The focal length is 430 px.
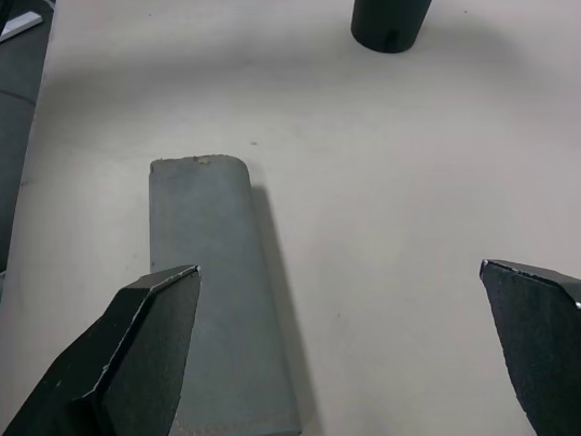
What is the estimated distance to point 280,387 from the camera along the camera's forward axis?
17.9 centimetres

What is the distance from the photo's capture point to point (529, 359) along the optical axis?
0.260ft

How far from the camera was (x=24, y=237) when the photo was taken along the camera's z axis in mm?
227

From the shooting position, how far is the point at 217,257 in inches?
8.32

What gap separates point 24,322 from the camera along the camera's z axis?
0.200 m

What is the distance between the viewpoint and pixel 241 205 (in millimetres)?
232

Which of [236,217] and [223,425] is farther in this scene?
[236,217]

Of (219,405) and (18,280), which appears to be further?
(18,280)

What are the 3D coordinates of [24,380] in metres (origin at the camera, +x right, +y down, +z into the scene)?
(-0.119, 0.073, 0.185)

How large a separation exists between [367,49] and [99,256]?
268mm

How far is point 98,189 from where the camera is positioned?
0.252 metres

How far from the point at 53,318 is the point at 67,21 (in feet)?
0.856

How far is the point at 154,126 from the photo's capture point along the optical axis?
28.4 cm

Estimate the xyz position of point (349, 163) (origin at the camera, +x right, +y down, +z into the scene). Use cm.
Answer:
(3.9, -3.6, 28.2)

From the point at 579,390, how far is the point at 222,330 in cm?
14.6

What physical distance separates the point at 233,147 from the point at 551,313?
23.0cm

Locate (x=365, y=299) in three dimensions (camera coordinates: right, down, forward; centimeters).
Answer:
(4.0, 4.4, 22.5)

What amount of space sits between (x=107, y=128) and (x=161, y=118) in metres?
0.035

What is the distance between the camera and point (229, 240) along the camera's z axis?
218 mm

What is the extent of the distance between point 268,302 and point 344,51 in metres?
0.241

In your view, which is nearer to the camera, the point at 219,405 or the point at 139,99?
the point at 219,405

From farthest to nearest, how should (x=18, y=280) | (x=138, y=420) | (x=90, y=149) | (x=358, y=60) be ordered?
(x=358, y=60) > (x=90, y=149) > (x=18, y=280) > (x=138, y=420)

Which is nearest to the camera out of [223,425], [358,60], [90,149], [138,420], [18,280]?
[138,420]
